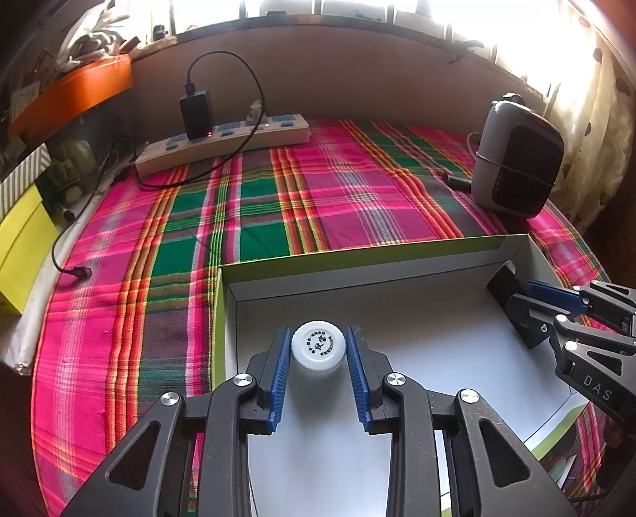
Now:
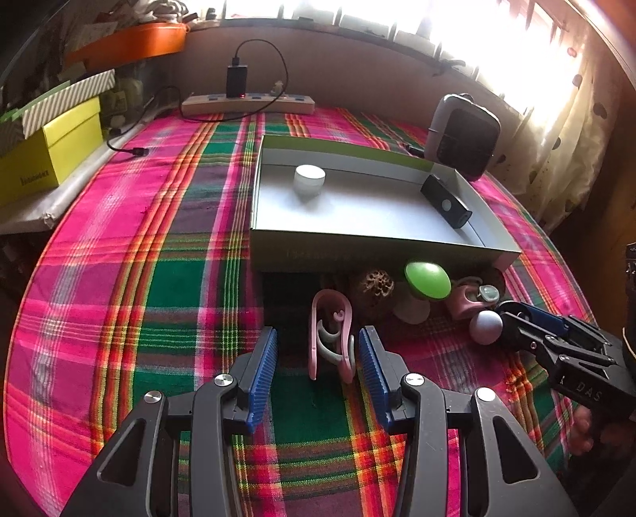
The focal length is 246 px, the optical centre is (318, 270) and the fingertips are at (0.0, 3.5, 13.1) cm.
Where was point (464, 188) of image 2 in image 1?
[541, 267]
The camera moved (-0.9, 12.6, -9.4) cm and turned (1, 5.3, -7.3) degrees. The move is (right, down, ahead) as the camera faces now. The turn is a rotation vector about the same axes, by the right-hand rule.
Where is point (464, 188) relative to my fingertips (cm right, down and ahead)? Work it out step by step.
In image 1: (541, 267)
Lens distortion: too large to triangulate
Estimated depth ≈ 25.1 cm
Right of the camera ≈ 18.0 cm
Down from the camera ≈ -10.1 cm
Offset = (right, down, depth) - fingertips = (18.0, -10.1, 25.1) - (0.0, 3.5, 13.1) = (18.0, -13.6, 12.0) cm
Between the fingers? no
